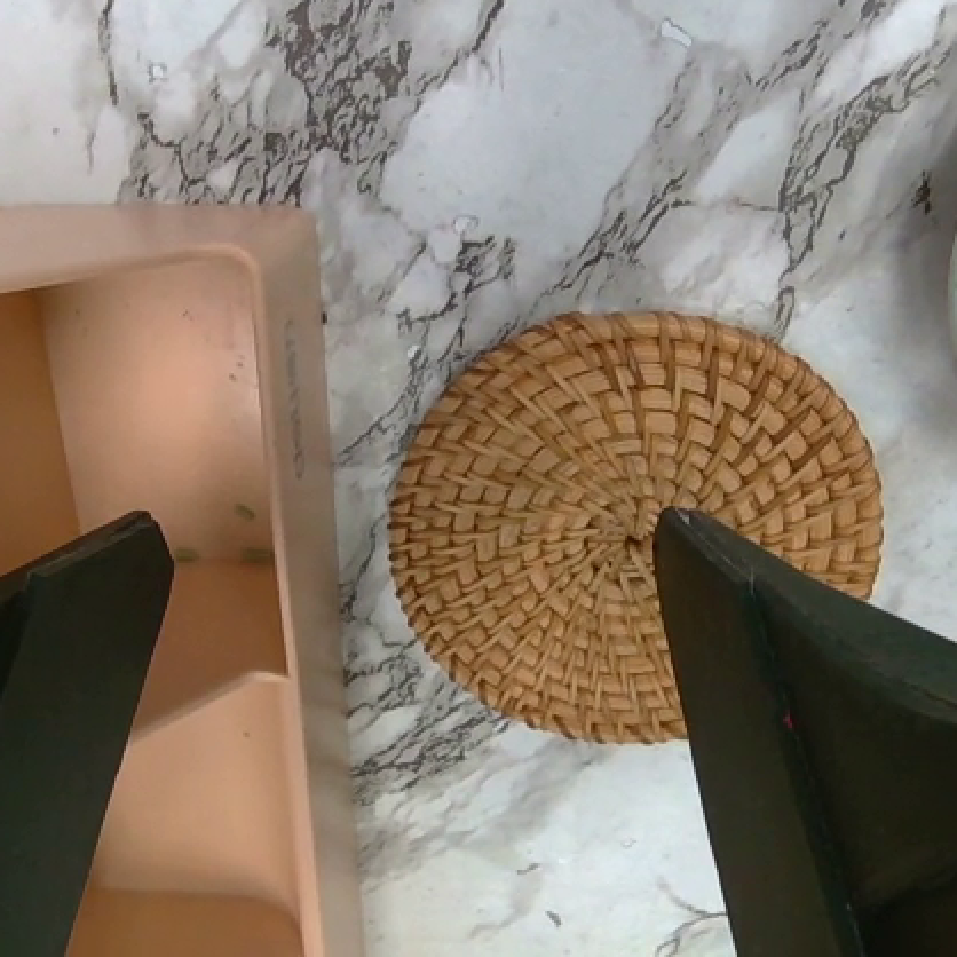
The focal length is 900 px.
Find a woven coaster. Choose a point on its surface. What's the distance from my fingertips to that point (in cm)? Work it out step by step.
Where the fingertips would meet: at (409, 531), depth: about 14.9 cm
Woven coaster: at (589, 424), depth: about 18.8 cm
Forward = object depth - fingertip depth = 18.8 - 14.9 = 3.9 cm
Right of the fingertips: about 3.6 cm
Down from the fingertips: about -1.7 cm
Straight-line distance = sqrt(forward^2 + right^2 + down^2) = sqrt(3.9^2 + 3.6^2 + (-1.7)^2) = 5.6 cm
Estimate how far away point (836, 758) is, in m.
0.08
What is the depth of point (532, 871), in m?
0.24
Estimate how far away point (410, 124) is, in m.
0.17
